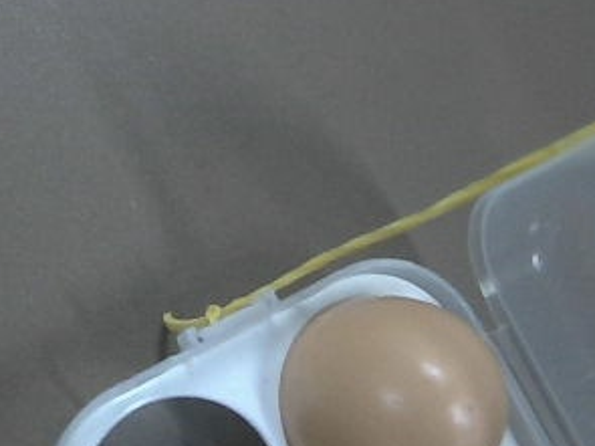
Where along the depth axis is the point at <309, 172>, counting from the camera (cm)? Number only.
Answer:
24.7
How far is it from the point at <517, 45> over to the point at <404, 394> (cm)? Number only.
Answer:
14.2
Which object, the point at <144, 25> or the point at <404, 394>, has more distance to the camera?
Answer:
point at <144, 25>
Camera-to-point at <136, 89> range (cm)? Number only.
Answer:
23.4
